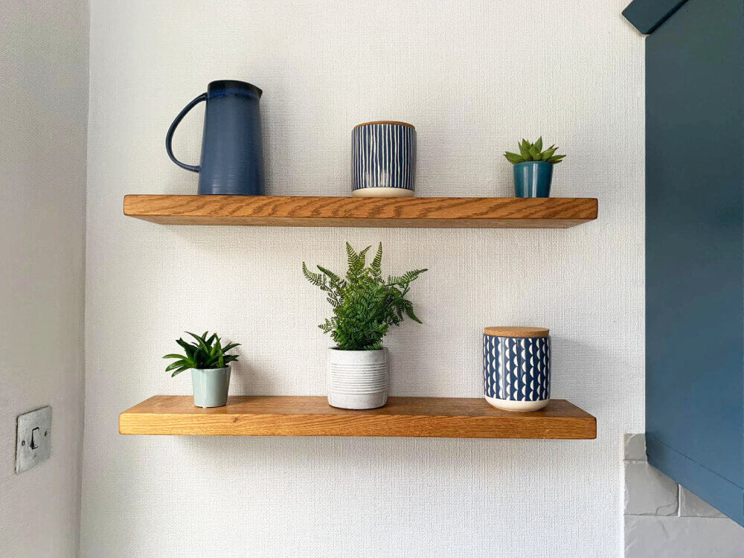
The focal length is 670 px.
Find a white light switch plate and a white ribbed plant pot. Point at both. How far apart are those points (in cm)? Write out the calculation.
White light switch plate: at (33, 438), depth ≈ 101.4 cm
White ribbed plant pot: at (357, 378), depth ≈ 104.5 cm
Difference across the image ≈ 49.6 cm
Depth difference = 104.5 − 101.4 = 3.1 cm
Total distance = √(difference across the image² + depth difference²) = √(49.6² + 3.1²) = 49.7 cm
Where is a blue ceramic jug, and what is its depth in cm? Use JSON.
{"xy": [228, 139], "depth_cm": 106.8}
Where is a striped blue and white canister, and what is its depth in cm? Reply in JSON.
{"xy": [516, 367], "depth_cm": 104.7}
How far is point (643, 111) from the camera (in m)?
1.166
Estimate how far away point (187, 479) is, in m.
1.161
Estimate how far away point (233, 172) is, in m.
1.065
